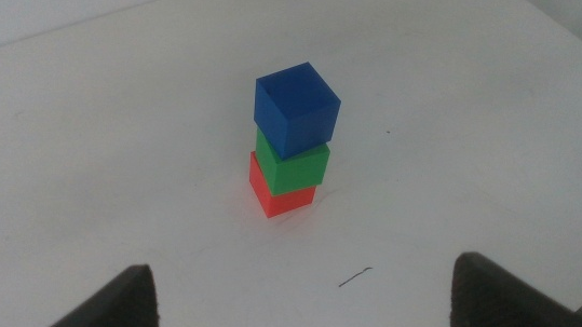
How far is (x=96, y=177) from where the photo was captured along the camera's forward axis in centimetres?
51.3

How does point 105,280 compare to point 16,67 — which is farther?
point 16,67

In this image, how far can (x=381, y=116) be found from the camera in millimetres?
608

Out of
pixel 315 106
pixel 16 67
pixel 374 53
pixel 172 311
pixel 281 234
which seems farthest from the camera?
pixel 374 53

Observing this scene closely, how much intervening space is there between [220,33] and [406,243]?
390mm

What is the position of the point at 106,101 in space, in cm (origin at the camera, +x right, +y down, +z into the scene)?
(-21.9, -7.3, 58.5)

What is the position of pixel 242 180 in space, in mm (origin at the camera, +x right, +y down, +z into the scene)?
(-52, 19, 525)

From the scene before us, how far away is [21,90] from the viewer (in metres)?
0.580

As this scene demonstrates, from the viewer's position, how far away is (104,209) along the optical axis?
0.488 metres

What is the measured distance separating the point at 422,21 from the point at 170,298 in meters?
0.542

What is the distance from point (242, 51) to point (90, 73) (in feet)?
0.645

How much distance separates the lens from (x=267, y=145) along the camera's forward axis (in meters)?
0.425

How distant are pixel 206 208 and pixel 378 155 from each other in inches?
8.14

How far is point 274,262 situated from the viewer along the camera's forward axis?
468 millimetres

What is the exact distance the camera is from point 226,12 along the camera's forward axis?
2.347 ft

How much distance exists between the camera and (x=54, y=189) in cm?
50.0

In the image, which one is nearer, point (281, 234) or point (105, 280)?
point (105, 280)

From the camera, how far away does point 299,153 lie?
1.374 ft

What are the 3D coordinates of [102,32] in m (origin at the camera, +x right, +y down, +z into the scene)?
(-0.251, -0.174, 0.656)

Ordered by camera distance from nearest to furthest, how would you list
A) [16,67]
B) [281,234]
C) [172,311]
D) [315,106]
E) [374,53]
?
[315,106] → [172,311] → [281,234] → [16,67] → [374,53]

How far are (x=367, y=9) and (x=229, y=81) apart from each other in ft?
0.868

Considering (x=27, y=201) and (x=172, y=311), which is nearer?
(x=172, y=311)

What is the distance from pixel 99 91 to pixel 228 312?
1.064ft
